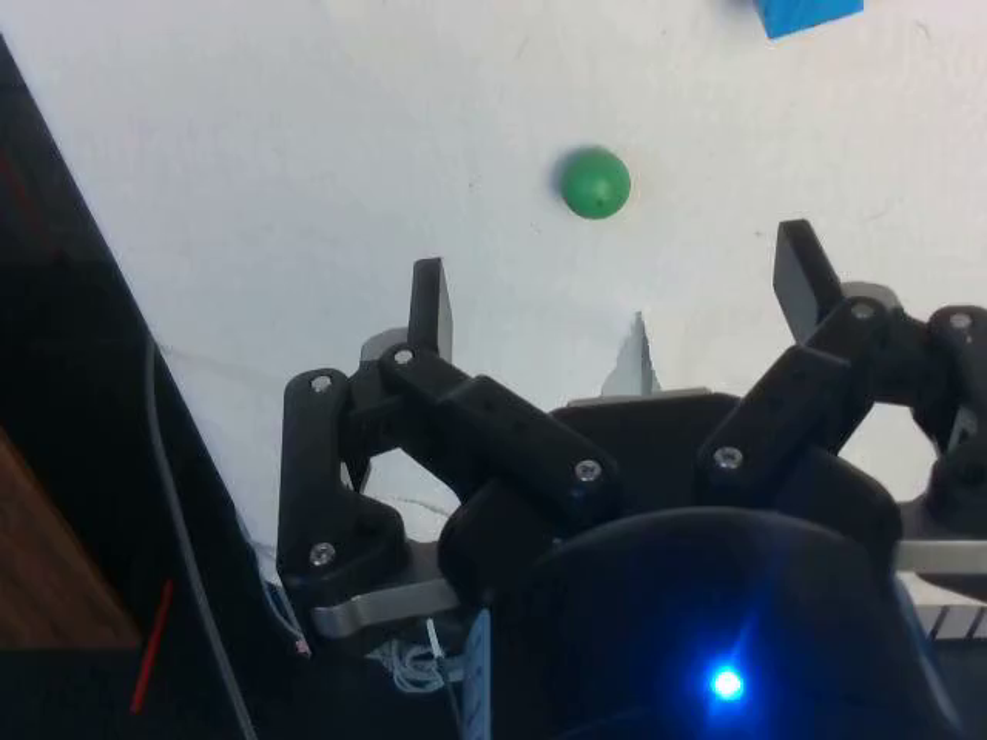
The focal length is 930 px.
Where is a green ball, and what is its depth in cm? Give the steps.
Position in the image: (594, 184)
Endpoints: (567, 206), (618, 156)
Span in the image = √((618 - 567)² + (206 - 156)²) = 71 px
True span ≈ 4.3 cm
Distance from the camera = focal length · true span / span in the image = 930 · 4.3 / 71 = 56.3 cm
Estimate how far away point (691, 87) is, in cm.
56.8
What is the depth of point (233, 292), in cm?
69.3
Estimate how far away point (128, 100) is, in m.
0.581
